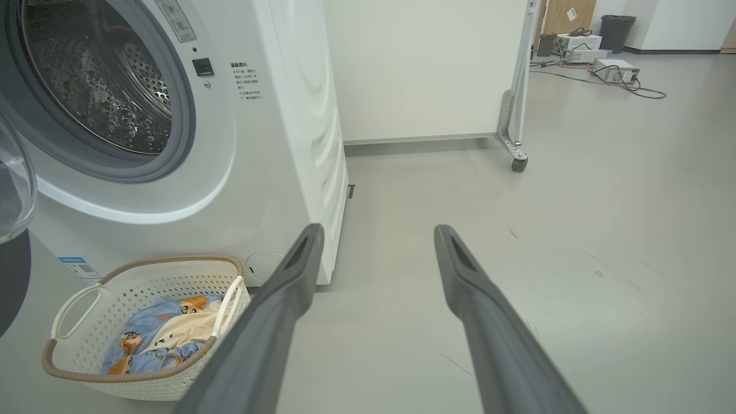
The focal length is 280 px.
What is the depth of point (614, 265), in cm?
57.1
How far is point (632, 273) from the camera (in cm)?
55.2
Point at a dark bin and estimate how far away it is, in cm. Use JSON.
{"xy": [618, 26], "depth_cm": 207.2}
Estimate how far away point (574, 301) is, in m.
0.516
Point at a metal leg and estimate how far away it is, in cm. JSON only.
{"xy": [505, 119], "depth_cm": 95.0}
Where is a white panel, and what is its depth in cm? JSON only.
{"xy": [420, 69], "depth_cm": 86.1}
